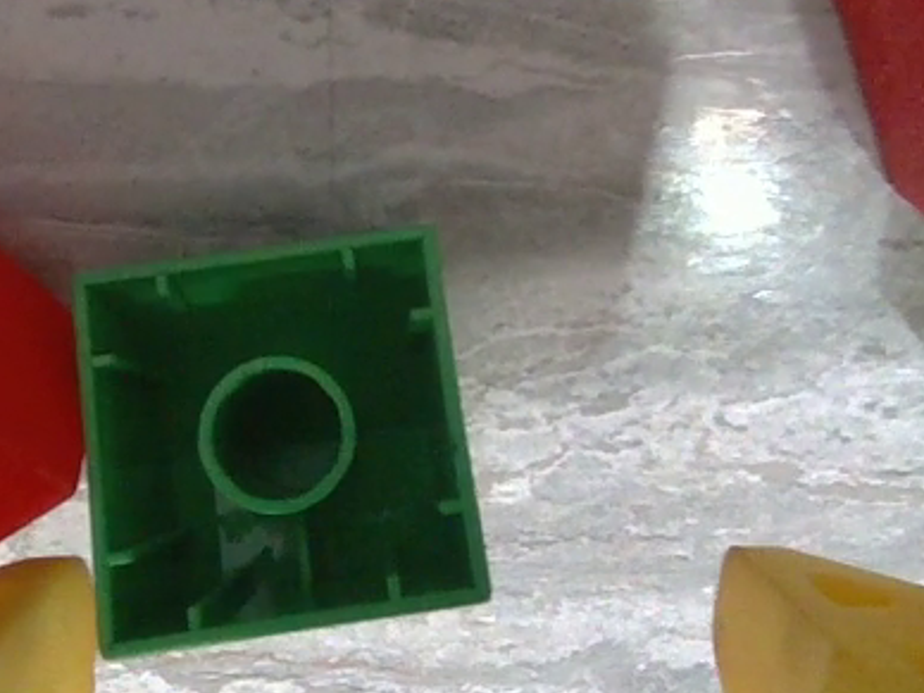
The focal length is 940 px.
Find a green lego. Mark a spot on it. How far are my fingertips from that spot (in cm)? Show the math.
Where the fingertips would meet: at (401, 603), depth ≈ 9.3 cm
Green lego: at (277, 470), depth ≈ 9.4 cm
Ahead = object depth − fingertip depth = 9.4 − 9.3 = 0.1 cm
Right of the fingertips ≈ -1.2 cm
Down from the fingertips ≈ -1.3 cm
Total distance = √(ahead² + right² + down²) = √(0.1² + (-1.2)² + (-1.3)²) = 1.8 cm
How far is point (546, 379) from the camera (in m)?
0.10
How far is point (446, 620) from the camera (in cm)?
12.5
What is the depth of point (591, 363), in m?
0.10
